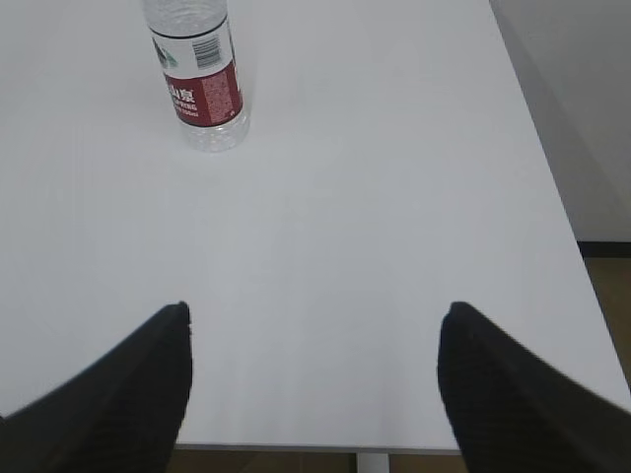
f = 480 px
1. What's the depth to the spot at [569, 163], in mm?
924mm
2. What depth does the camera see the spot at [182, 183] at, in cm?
45.8cm
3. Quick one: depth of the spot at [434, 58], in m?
0.574m
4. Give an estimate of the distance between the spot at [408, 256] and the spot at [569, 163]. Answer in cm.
66.8cm
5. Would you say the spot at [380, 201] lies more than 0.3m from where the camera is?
yep
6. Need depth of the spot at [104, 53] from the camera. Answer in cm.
56.8cm
